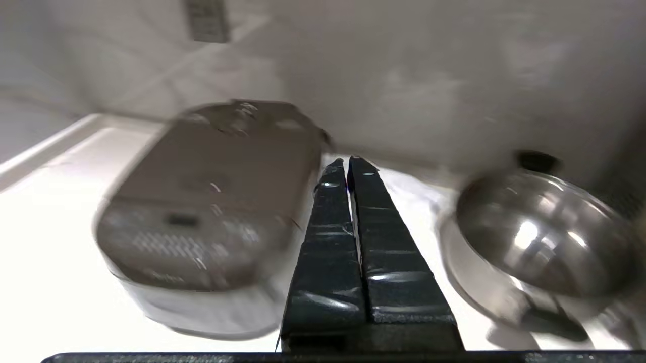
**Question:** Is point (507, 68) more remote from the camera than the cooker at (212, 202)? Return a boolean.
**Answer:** True

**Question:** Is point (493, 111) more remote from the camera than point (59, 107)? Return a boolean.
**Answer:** False

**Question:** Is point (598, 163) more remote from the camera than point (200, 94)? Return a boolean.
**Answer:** False

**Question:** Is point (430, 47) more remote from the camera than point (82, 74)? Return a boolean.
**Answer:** False

